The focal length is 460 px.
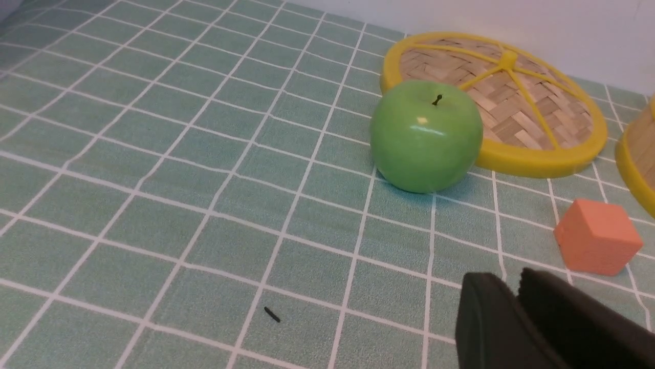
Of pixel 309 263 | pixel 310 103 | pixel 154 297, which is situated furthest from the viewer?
pixel 310 103

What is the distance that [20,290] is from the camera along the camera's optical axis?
22.7 centimetres

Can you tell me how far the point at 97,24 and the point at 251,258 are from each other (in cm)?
28.7

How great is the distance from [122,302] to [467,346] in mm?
190

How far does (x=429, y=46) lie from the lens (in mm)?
460

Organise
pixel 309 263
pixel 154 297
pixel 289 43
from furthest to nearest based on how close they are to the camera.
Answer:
pixel 289 43 > pixel 309 263 > pixel 154 297

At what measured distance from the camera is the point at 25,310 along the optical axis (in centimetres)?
22.0

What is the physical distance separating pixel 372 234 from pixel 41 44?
31.1 cm

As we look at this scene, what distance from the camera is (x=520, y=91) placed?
42.0 centimetres

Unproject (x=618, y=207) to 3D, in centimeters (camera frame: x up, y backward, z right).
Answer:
(-1.2, -32.0, 19.8)

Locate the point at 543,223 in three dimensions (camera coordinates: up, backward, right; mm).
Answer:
(-24, -347, 158)

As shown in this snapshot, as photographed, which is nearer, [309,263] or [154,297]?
[154,297]

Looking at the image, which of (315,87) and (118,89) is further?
(315,87)

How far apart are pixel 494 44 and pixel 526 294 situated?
1.460ft

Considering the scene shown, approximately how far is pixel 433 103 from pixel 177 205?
17.7 cm

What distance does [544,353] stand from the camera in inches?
3.39

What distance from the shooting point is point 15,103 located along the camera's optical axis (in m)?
0.323

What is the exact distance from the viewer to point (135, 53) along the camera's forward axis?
0.394 m

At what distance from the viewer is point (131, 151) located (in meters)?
0.311

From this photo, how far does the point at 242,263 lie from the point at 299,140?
0.124m

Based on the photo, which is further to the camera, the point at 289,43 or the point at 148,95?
the point at 289,43

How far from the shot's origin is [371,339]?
24.8 cm

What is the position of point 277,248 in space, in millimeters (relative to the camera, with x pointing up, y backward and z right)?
(-35, -278, -32)
